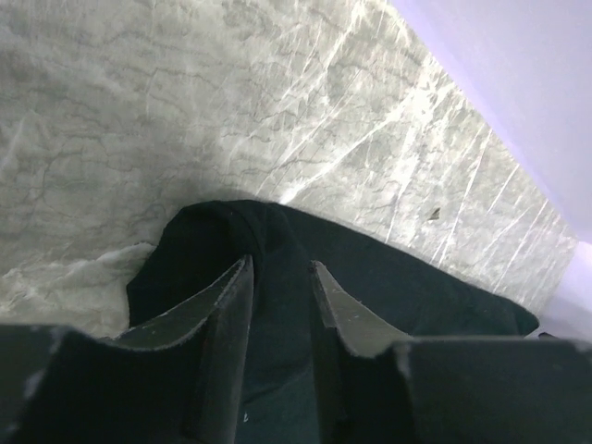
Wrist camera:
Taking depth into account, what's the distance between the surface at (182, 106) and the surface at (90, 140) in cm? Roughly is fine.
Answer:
4
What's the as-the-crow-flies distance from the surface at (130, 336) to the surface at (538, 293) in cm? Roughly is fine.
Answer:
74
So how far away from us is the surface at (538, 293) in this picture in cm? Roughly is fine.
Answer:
64
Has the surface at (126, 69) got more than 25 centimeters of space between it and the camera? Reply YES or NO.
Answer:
NO
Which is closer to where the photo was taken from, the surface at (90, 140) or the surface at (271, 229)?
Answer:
surface at (90, 140)
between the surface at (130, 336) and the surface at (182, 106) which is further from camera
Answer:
surface at (182, 106)
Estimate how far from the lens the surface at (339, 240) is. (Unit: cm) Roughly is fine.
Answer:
23
